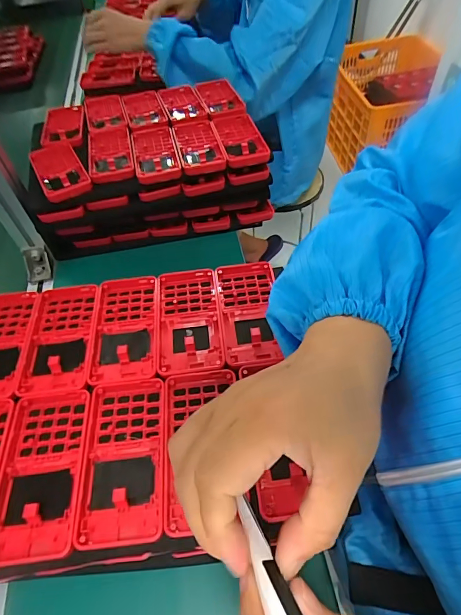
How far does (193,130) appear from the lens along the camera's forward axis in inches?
23.05

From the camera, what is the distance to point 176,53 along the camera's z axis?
73.9 centimetres

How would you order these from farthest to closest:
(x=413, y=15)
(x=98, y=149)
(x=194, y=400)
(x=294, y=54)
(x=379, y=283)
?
(x=413, y=15) → (x=294, y=54) → (x=98, y=149) → (x=194, y=400) → (x=379, y=283)

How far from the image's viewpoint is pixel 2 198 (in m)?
0.514

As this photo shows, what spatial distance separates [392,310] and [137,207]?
0.431 metres

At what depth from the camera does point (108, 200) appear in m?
0.529

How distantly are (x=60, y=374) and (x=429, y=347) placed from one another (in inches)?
12.00

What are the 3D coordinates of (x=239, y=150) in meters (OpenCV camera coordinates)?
(0.013, -0.234, 0.560)

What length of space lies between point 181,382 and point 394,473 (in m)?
0.183

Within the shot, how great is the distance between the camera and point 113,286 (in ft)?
1.328

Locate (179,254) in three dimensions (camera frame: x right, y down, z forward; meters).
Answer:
(-0.088, -0.091, 0.650)

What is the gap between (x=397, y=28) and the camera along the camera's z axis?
1.853m

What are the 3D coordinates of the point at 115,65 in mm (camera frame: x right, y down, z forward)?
(-288, -607, 939)

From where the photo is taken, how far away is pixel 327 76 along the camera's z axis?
2.766 feet

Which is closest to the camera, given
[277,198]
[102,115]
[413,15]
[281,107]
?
[102,115]

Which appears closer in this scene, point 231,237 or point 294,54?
point 231,237

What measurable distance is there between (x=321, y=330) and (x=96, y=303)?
26.2 cm

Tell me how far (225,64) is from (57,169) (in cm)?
43.1

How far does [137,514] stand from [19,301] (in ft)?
0.859

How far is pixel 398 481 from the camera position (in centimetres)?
20.4

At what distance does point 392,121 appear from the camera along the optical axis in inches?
60.77

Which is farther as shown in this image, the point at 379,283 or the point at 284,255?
the point at 284,255

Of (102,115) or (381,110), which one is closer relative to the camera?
(102,115)
